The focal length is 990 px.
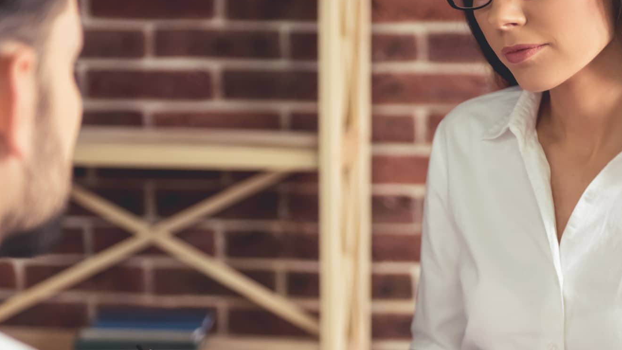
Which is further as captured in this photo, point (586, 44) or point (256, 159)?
point (256, 159)

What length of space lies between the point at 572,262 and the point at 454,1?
48 cm

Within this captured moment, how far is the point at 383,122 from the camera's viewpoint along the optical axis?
6.85 ft

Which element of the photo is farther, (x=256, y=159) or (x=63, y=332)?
(x=63, y=332)

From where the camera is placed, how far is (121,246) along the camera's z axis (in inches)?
82.6

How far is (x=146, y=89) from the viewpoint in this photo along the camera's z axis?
86.5 inches

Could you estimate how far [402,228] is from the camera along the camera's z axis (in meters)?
2.11

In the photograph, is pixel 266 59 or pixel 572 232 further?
pixel 266 59

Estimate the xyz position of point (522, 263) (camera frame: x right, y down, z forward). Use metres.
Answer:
(0.29, 0.12, 1.32)

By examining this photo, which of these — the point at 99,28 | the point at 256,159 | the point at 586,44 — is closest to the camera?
the point at 586,44

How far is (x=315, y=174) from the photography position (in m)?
2.14

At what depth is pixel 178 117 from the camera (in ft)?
7.18

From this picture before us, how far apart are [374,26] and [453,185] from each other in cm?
71

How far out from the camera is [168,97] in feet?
7.18

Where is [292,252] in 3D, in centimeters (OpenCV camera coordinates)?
(-4, 17, 217)

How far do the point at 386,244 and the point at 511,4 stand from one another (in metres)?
0.93

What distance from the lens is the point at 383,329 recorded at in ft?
7.00

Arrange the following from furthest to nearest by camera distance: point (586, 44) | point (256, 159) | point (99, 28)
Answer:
point (99, 28) > point (256, 159) > point (586, 44)

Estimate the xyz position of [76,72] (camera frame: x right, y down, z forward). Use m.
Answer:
(-0.50, -0.22, 2.19)

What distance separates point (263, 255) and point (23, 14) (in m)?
1.55

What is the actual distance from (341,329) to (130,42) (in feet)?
2.58

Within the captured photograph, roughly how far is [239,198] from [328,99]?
0.44m

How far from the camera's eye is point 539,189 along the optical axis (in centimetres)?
134
